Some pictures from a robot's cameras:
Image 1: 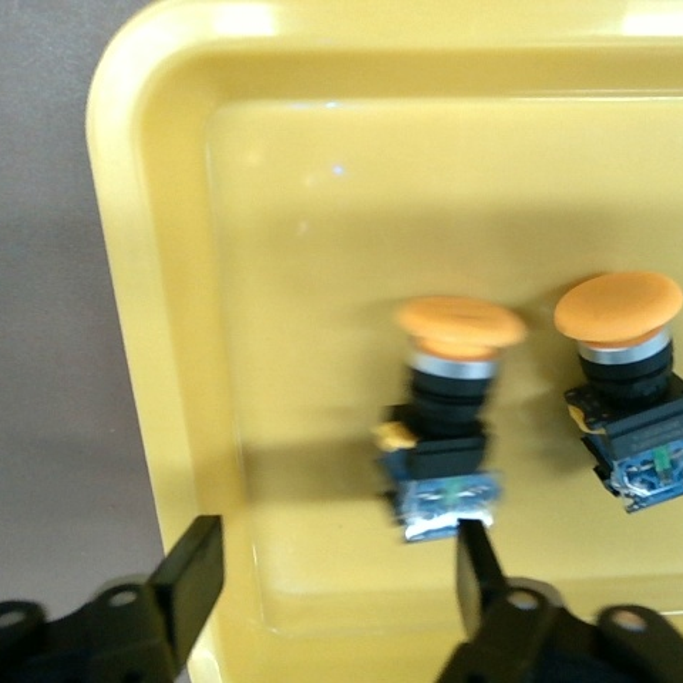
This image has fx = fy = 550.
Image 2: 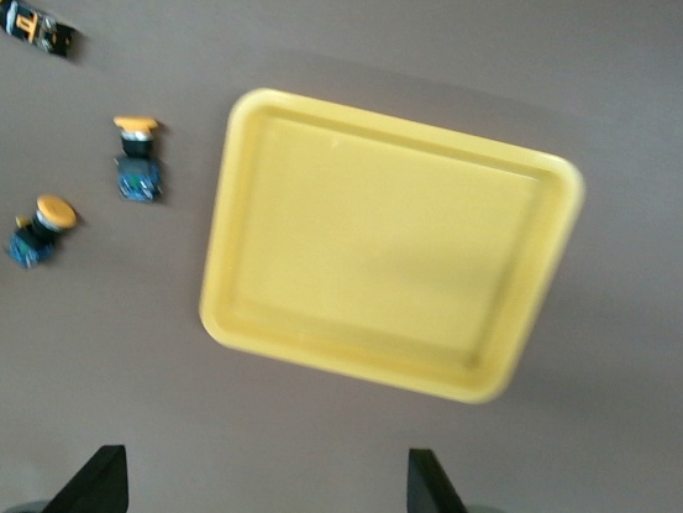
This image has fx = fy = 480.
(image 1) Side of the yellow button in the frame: right.
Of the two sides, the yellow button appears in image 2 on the left.
